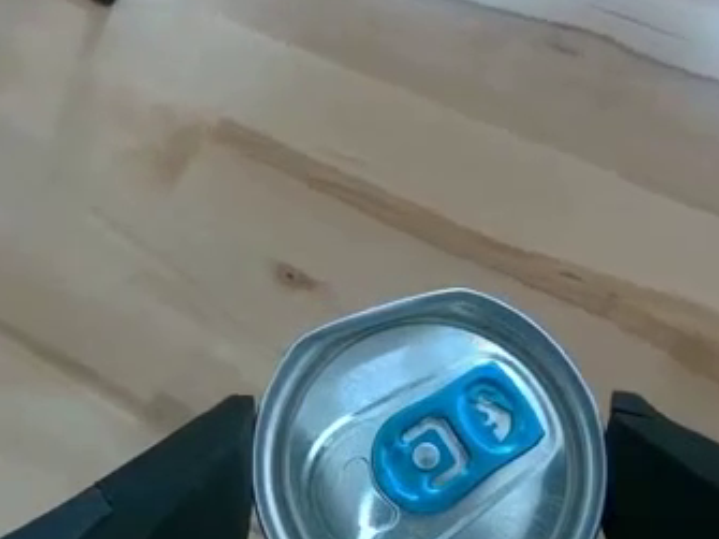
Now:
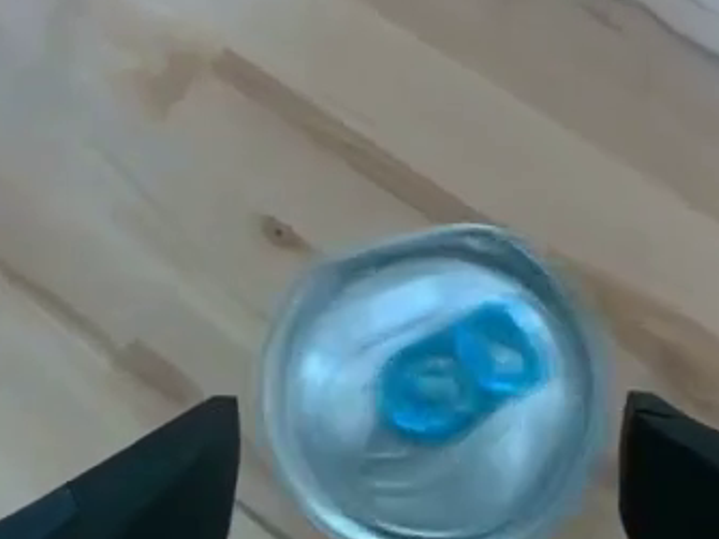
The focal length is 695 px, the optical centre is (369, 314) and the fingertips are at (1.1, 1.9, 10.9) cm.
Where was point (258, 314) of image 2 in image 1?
[277, 353]
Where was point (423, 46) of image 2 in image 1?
[407, 94]
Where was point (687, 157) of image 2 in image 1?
[669, 160]
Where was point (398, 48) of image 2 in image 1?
[383, 99]
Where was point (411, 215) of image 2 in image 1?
[418, 246]
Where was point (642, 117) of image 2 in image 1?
[619, 130]
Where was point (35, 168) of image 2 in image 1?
[52, 246]
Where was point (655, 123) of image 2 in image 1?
[632, 134]
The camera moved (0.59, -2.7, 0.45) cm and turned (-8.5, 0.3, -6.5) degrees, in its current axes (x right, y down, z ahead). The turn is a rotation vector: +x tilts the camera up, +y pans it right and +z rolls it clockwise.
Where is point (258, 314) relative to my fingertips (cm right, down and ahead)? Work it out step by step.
Same point in image 1: (277, 353)
Lens distortion: small
Corrected for the turn = (277, 353) rotated by (8.5, -0.3, 6.5) degrees = (275, 239)
Parallax in y = 239 - 314 = -75 px
Pixels from centre = 239 - 314 = -75 px
Depth = (focal length × move down - pixels from centre × move ahead) / parallax = (695 × (-2.7) - (-75) × 0.45) / (-75) = (-1876.5 - (-33.75)) / (-75) = -1842.75 / (-75) = 24.6 cm
Right of the camera = (x - centre x) × depth / focal length = (258 - 369) × 24.6 / 695 = -3.9 cm
Down from the camera = (y - centre y) × depth / focal length = (314 - 314) × 24.6 / 695 = 0.0 cm
From the fingertips = (right, down, depth) - fingertips = (-3.9, 0.0, 24.6) - (1.1, 1.9, 10.9) = (-5.0, -1.9, 13.7) cm
Between the fingers? no
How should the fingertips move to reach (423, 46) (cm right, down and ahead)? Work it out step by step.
Same point in image 1: (407, 94)
Lens distortion: small
Corrected for the turn = (407, 94) rotated by (8.5, -0.3, 6.5) degrees = (438, -20)
Parallax in y = -20 - 46 = -66 px
Pixels from centre = -20 - 314 = -334 px
Depth = (focal length × move down - pixels from centre × move ahead) / parallax = (695 × (-2.7) - (-334) × 0.45) / (-66) = (-1876.5 - (-150.3)) / (-66) = -1726.2 / (-66) = 26.2 cm
Right of the camera = (x - centre x) × depth / focal length = (423 - 369) × 26.2 / 695 = 2.0 cm
Down from the camera = (y - centre y) × depth / focal length = (46 - 314) × 26.2 / 695 = -10.1 cm
From the fingertips = (right, down, depth) - fingertips = (2.0, -10.1, 26.2) - (1.1, 1.9, 10.9) = (0.9, -12.0, 15.3) cm
Between the fingers? no
